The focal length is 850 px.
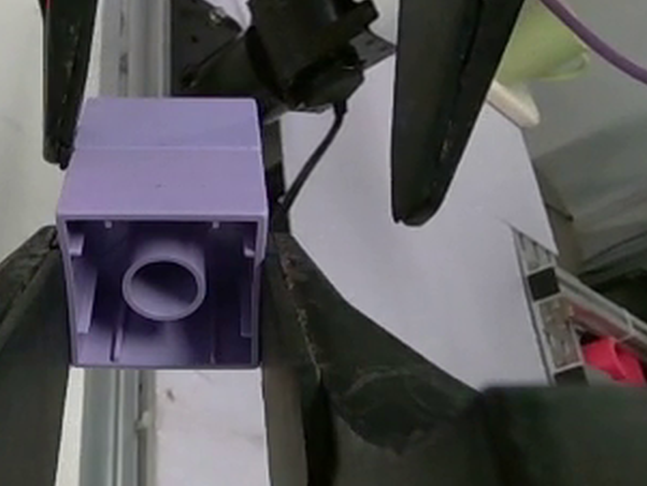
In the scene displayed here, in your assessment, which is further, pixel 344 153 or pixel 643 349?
pixel 643 349

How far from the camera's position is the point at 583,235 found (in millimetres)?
2692

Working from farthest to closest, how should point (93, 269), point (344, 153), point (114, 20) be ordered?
point (344, 153) > point (114, 20) > point (93, 269)

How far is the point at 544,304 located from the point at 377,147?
26.6 cm

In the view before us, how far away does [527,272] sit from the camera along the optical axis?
0.93 m

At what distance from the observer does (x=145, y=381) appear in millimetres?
447

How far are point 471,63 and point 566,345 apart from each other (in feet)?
2.65

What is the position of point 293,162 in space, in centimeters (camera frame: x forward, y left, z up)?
(65.2, 2.4, 6.2)

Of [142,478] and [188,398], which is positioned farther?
[188,398]

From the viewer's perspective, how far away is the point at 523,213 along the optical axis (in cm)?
100.5

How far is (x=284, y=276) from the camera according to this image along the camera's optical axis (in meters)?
0.12

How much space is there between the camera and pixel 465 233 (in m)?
0.85

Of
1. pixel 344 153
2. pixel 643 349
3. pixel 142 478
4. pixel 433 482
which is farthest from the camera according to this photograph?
pixel 643 349

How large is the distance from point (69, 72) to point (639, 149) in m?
2.36

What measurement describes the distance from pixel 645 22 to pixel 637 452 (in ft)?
4.13

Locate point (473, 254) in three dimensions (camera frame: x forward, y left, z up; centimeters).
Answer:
(84.9, -14.2, -0.9)

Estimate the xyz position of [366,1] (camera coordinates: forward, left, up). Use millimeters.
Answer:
(476, -24, 137)

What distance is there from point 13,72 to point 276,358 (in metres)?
0.40

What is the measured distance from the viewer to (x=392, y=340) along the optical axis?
9.8 cm

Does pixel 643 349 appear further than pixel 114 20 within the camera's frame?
Yes

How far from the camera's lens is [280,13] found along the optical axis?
0.50 meters

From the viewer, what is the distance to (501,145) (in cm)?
104.5

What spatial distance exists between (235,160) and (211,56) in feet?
1.45
